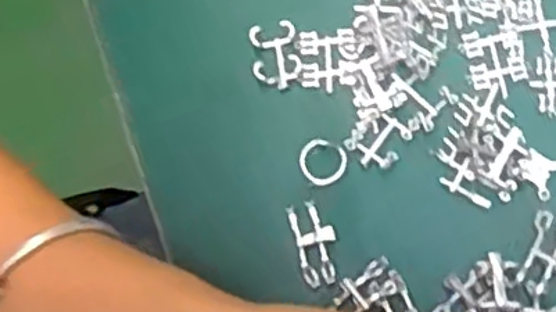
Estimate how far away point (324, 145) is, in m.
0.355
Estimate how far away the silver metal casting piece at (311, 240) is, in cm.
34.4
